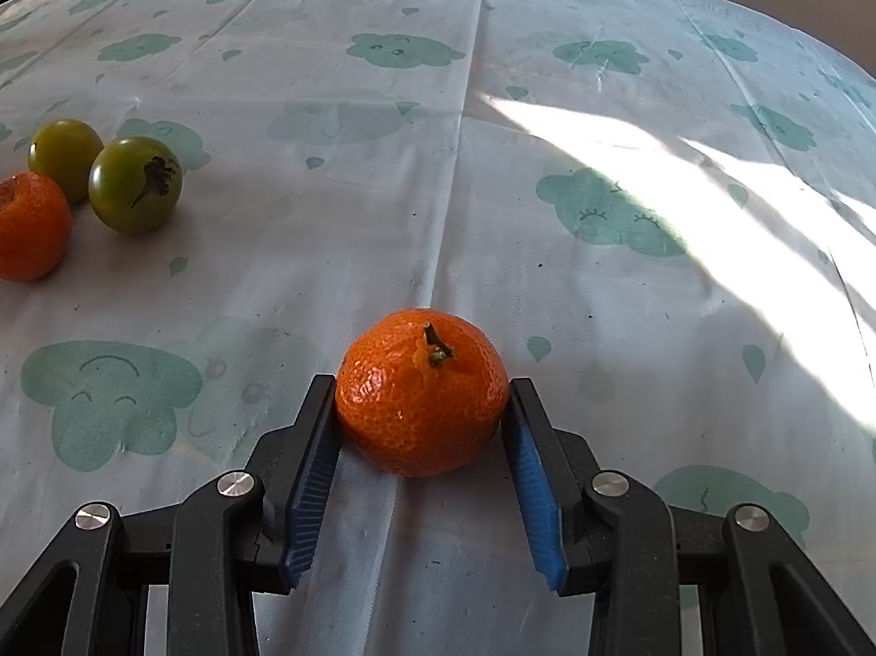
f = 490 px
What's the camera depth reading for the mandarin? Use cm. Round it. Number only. 10
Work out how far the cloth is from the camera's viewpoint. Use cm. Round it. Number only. 18
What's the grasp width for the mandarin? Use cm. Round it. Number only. 4
